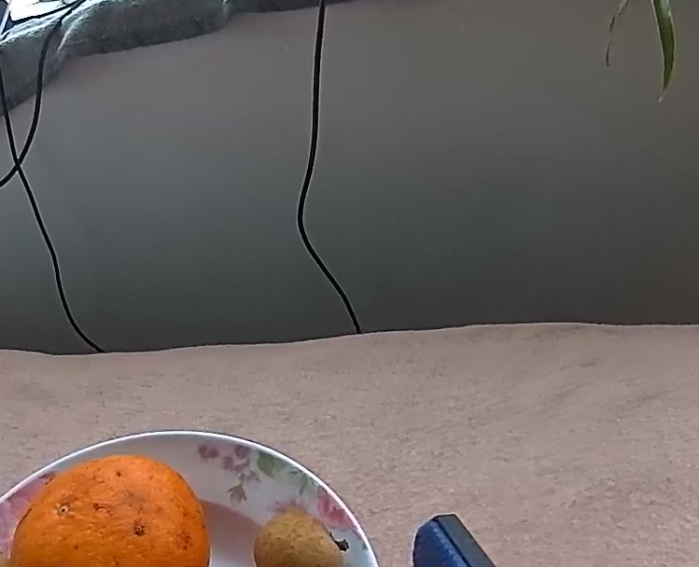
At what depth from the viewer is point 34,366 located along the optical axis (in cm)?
32.3

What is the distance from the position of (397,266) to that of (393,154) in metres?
0.09

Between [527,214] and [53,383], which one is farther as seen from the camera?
[527,214]

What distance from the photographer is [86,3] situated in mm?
365

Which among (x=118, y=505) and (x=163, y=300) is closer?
(x=118, y=505)

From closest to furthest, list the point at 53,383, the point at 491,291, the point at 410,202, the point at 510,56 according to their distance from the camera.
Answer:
the point at 53,383 < the point at 510,56 < the point at 410,202 < the point at 491,291

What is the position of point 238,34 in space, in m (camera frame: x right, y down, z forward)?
(-0.066, -0.170, 0.359)

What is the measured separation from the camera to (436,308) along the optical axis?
1.529 ft

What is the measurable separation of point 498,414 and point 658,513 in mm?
91

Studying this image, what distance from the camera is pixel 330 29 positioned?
0.36 metres

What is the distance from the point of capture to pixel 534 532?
20.9 cm

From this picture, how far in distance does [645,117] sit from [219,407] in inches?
14.25

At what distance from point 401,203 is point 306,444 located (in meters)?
0.22

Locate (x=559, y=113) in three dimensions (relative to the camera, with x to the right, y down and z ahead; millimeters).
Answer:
(155, -122, 382)

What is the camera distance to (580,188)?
411 mm

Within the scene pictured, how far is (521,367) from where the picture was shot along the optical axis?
286 mm

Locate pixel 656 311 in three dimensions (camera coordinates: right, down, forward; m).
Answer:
(0.280, 0.014, 0.465)

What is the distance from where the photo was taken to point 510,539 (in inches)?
8.19

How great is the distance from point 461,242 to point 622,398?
20.1cm

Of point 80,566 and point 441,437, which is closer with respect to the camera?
point 80,566

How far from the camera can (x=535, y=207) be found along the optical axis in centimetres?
42.0

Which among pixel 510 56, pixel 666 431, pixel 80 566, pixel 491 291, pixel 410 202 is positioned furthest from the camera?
pixel 491 291

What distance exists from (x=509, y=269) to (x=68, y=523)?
0.37 m
